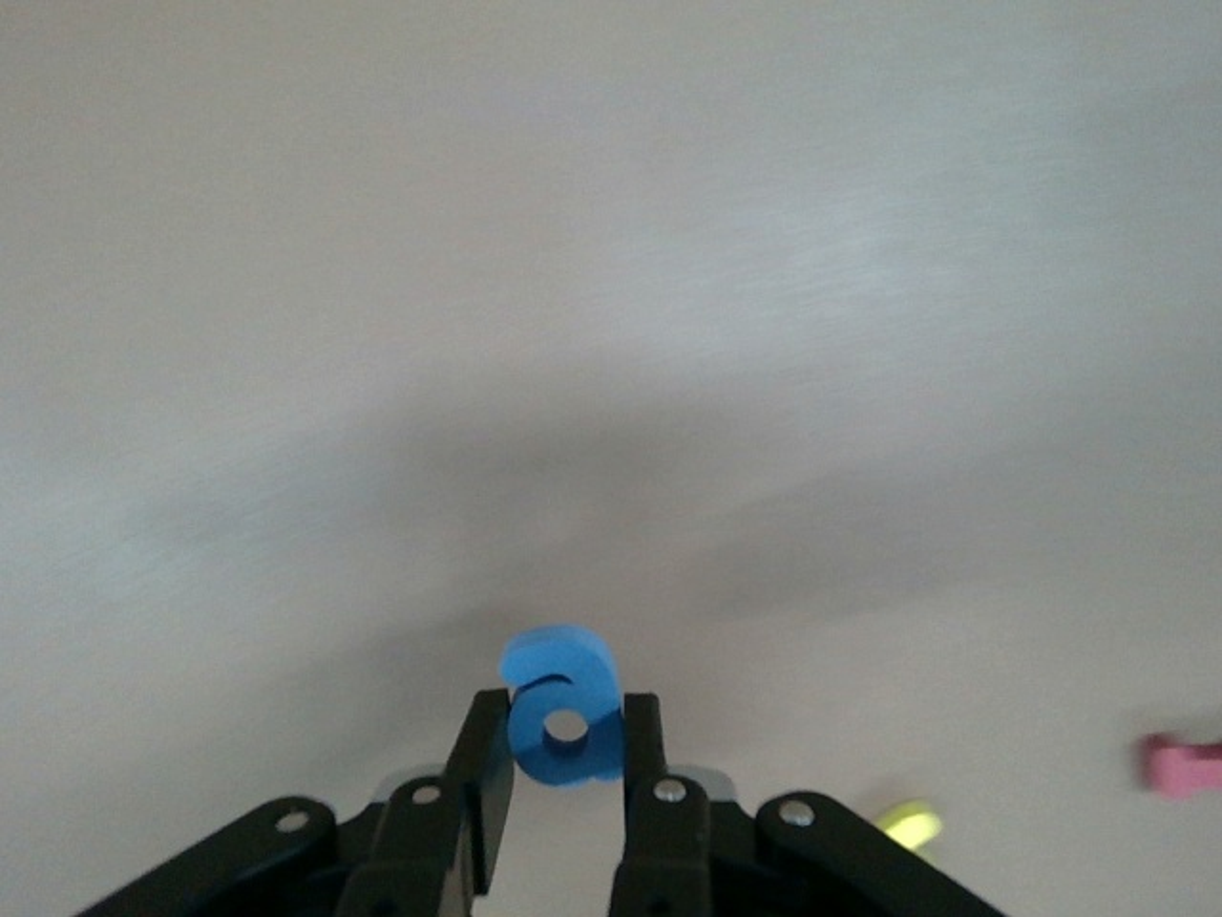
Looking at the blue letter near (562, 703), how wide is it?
0.9 in.
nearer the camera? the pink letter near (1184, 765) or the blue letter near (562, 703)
The blue letter.
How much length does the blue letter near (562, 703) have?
1.2 in.
